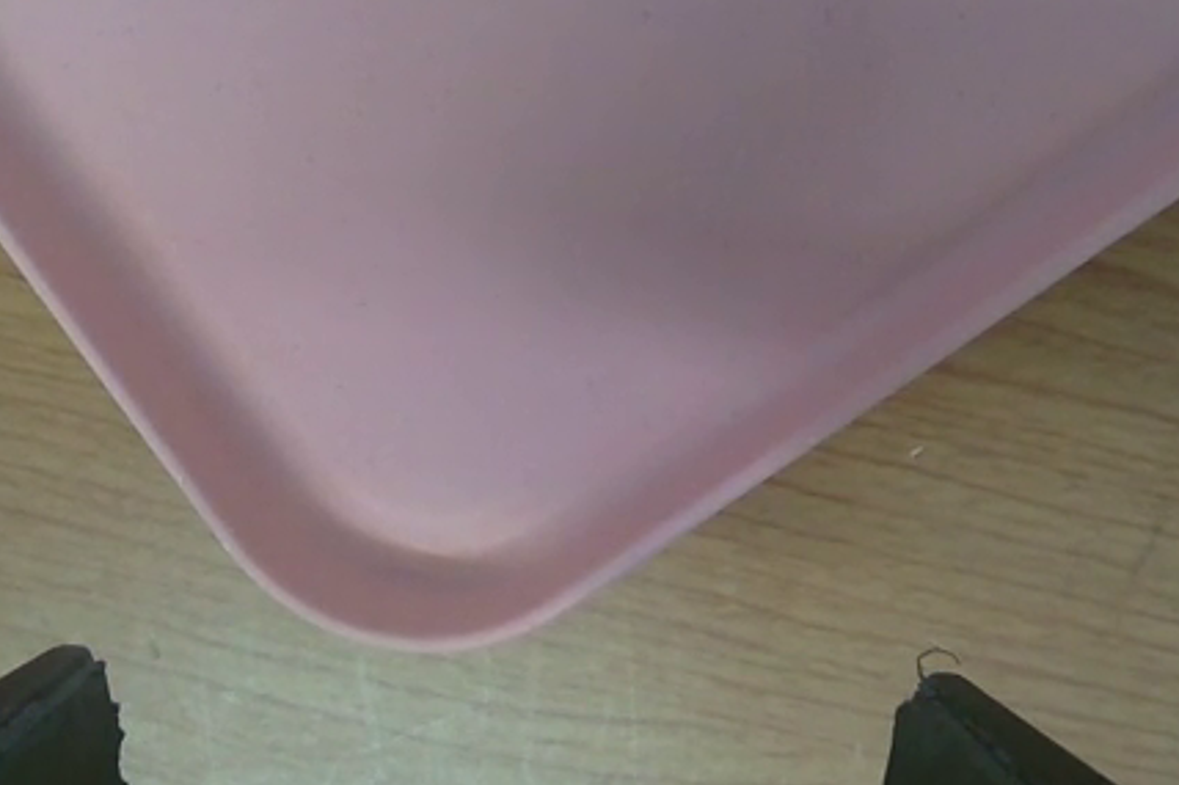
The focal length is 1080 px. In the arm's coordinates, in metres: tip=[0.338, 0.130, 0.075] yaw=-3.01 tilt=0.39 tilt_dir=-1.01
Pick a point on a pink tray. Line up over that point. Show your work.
Pink tray: pixel (502, 97)
Going straight down, the gripper lands at: (577, 556)
Error right in the image: about -0.013 m
Error up in the image: about 0.062 m
Image right, in the arm's axes = (cos(yaw), sin(yaw)) = (cos(-3.01), sin(-3.01)) = (-0.991, -0.131)
Image up, in the arm's axes = (-sin(yaw), cos(yaw)) = (0.131, -0.991)
Move = error right * image right + error up * image up = -0.013 * (-0.991, -0.131) + 0.062 * (0.131, -0.991) = (0.021, -0.060) m
Goal = tip + move = (0.338, 0.130) + (0.021, -0.060) = (0.359, 0.070) m
Distance to move = sqrt(0.021^2 + (-0.060)^2) = 0.064 m
Lined up to begin with (within 0.02 m)? 0.064 >= 0.02, so no
